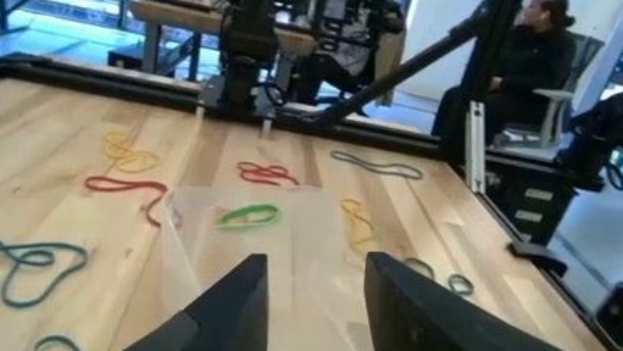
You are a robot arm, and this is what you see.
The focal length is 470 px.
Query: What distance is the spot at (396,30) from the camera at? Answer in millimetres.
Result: Approximately 2062 mm.
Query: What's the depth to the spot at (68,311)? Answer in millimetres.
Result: Approximately 300 mm.
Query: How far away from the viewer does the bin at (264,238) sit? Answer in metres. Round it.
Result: Approximately 0.45 m.
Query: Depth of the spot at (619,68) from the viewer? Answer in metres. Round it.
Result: Approximately 4.29 m.
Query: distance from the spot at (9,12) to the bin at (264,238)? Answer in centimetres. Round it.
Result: Approximately 446 cm.
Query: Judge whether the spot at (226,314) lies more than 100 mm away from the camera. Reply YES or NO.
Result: NO.
